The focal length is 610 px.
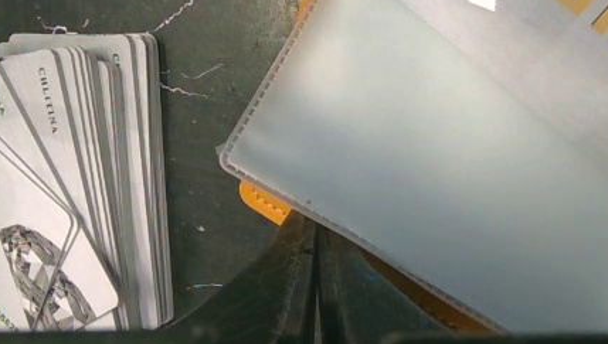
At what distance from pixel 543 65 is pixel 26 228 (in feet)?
0.474

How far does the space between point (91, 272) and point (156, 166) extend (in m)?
0.034

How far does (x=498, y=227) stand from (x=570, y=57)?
34 mm

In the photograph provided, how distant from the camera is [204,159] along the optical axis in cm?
17.0

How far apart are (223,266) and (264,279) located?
78 mm

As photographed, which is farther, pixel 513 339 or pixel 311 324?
pixel 311 324

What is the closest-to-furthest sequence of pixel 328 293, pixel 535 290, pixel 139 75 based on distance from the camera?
pixel 328 293
pixel 535 290
pixel 139 75

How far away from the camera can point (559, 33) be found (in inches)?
4.30

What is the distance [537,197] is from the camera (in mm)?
114

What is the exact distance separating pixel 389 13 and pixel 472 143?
31 millimetres

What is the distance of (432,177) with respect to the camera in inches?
4.76

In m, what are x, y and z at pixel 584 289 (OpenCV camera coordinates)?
(0.052, 0.022, 0.112)

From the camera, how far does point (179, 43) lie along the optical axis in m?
0.166

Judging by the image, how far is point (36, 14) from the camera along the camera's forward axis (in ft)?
0.617

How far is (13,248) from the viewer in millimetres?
181

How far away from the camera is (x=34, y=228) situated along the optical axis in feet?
0.576

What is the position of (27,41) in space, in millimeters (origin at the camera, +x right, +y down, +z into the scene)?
(-82, -39, 183)

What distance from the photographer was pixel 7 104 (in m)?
0.173

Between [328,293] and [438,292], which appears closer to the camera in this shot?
[328,293]

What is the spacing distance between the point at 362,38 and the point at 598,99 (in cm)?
4.7

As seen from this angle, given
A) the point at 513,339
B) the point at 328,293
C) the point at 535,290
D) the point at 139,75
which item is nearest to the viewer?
the point at 513,339

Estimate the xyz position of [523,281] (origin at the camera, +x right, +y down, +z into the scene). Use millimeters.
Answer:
(42, 21, 115)

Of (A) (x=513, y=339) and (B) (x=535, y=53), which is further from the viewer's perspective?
(B) (x=535, y=53)
